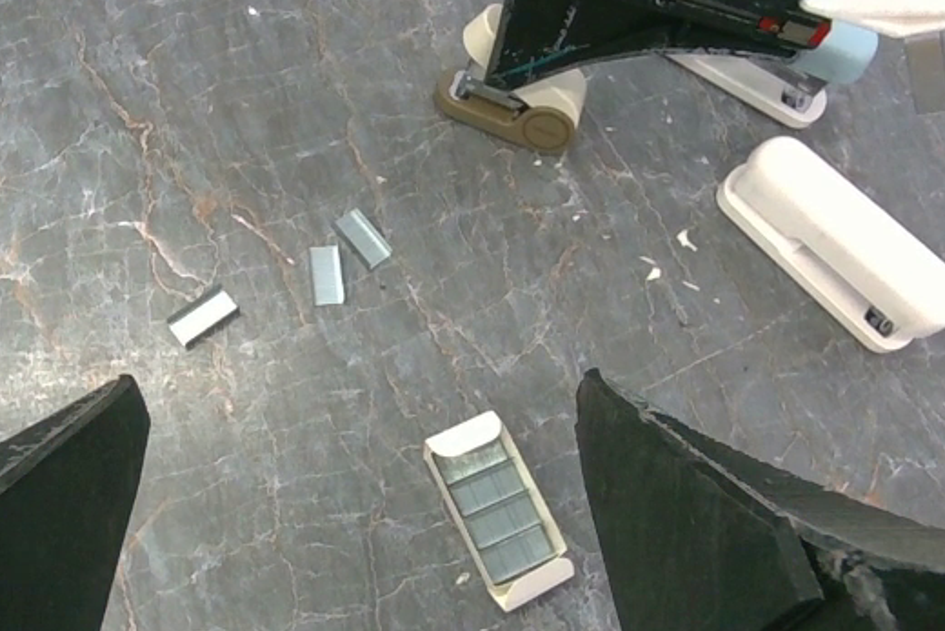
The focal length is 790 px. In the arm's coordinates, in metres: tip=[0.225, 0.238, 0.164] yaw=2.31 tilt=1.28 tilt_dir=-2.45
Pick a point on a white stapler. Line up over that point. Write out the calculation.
White stapler: at (865, 268)
Spot straight below the gripper: (296, 507)
Offset right in the picture ≈ 0.228 m
Offset up in the picture ≈ 0.097 m
Picture right, in the arm's axes = (cos(yaw), sin(yaw)) = (cos(2.31), sin(2.31)) = (-0.674, 0.739)
Picture up, in the arm's axes = (-sin(yaw), cos(yaw)) = (-0.739, -0.674)
Move = offset right × picture right + offset up × picture up = 0.228 × (-0.674, 0.739) + 0.097 × (-0.739, -0.674) = (-0.225, 0.103) m
Goal = tip + move = (0.225, 0.238) + (-0.225, 0.103) = (0.000, 0.341) m
Length of the move = √((-0.225)² + 0.103²) = 0.247 m
Lined up before the move (within 0.02 m)? 0.247 ≥ 0.02, so no
